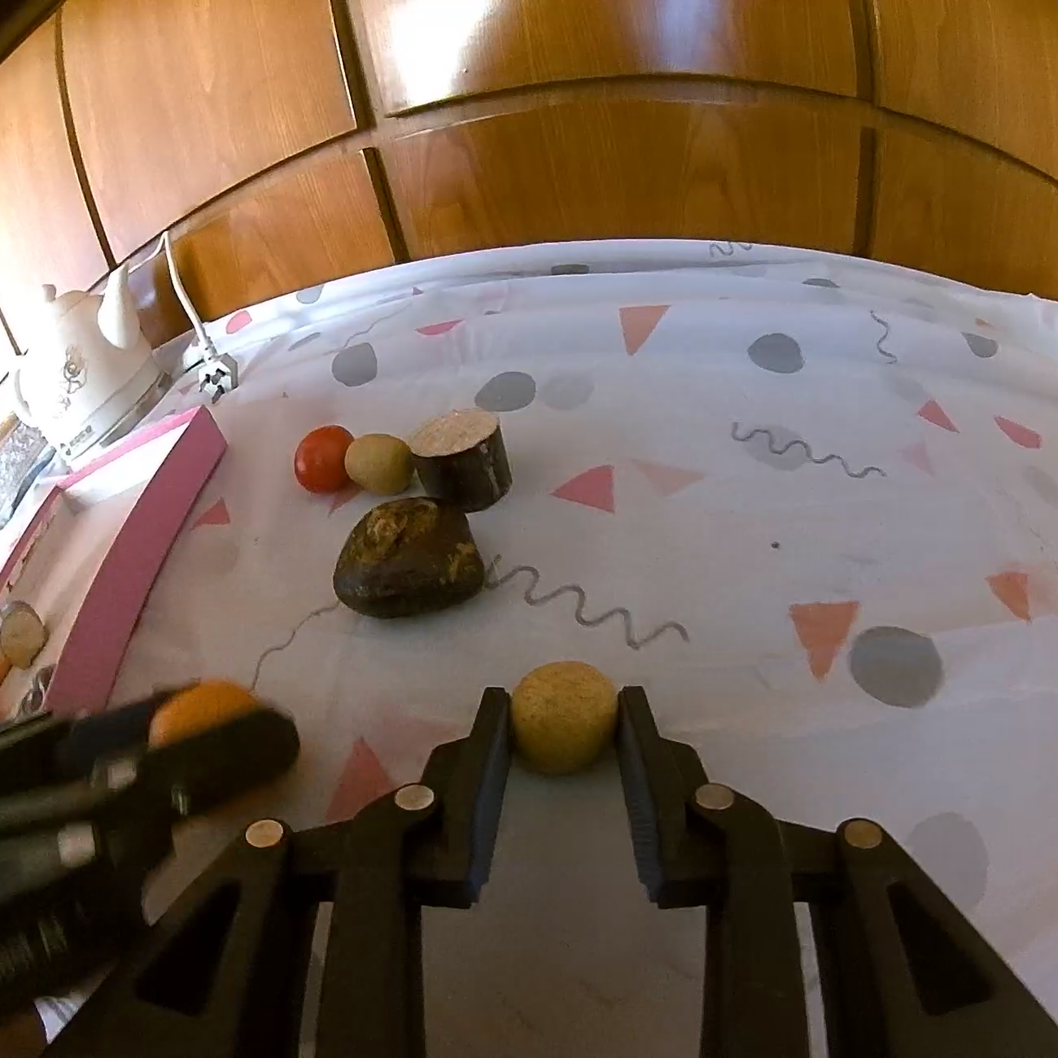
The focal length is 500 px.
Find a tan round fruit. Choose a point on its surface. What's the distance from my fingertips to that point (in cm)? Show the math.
Where the fingertips would meet: pixel (565, 705), depth ≈ 12.9 cm
Tan round fruit: pixel (566, 727), depth ≈ 10.4 cm
Ahead = object depth − fingertip depth = 10.4 − 12.9 = -2.5 cm
Right of the fingertips ≈ 0.0 cm
Down from the fingertips ≈ -0.2 cm
Total distance = √(ahead² + right² + down²) = √((-2.5)² + 0.0² + (-0.2)²) = 2.5 cm
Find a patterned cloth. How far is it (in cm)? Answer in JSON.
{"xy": [859, 530], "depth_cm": 15.3}
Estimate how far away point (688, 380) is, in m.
0.220
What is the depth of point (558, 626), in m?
0.144
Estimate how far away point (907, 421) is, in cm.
18.8
